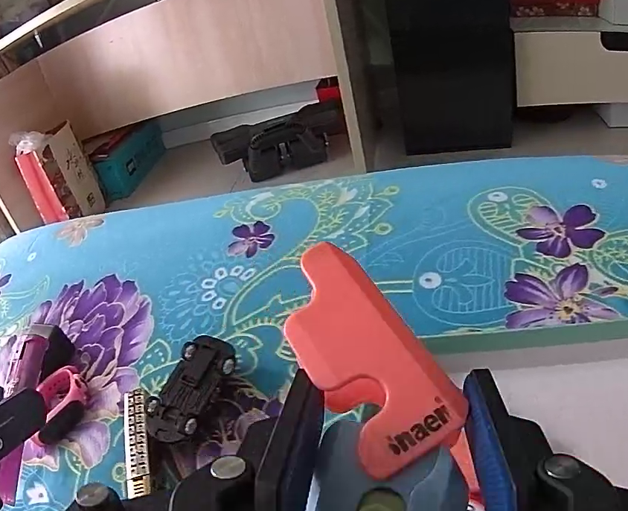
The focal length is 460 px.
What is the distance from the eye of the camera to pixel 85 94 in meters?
1.501

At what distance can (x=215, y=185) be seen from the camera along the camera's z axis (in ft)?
4.712

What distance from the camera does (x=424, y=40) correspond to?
109.1cm

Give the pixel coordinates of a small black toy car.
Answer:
(192, 385)

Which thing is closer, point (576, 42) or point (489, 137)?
point (576, 42)

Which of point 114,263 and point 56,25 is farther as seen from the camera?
point 56,25

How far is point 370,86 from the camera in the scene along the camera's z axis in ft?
4.288

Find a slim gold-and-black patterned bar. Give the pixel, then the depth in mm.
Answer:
(135, 451), 237 mm

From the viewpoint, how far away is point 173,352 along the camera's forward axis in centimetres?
31.3

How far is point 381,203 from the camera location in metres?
0.375

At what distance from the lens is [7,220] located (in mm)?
1332

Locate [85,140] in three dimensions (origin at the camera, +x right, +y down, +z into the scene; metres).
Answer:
(-0.921, -0.448, 1.610)

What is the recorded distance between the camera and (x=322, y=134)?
129.4cm

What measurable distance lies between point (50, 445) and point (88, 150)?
1.512 meters

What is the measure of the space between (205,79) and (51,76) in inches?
26.23

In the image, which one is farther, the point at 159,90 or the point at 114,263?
the point at 159,90

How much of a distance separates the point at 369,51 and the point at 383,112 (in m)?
0.211

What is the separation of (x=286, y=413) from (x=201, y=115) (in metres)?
1.768

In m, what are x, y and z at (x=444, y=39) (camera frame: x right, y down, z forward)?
(0.327, -0.578, 1.077)
